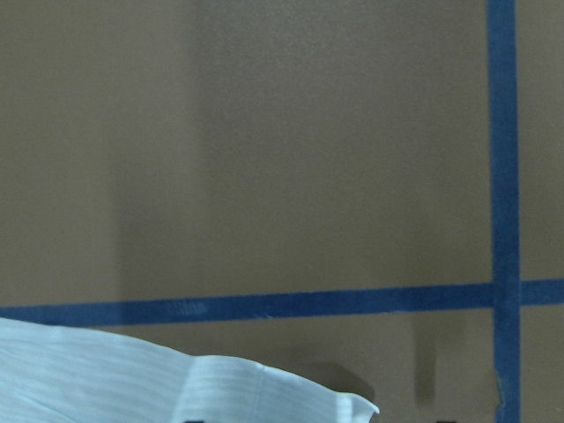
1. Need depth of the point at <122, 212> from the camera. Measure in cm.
About 16.2 centimeters.
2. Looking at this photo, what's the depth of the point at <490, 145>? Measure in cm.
Roughly 15.2 centimeters.
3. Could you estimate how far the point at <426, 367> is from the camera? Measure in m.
0.161 meters from the camera.
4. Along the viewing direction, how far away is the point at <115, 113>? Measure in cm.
Roughly 15.9 centimeters.
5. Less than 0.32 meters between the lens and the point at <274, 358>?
Yep
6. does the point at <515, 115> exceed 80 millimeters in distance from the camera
Yep
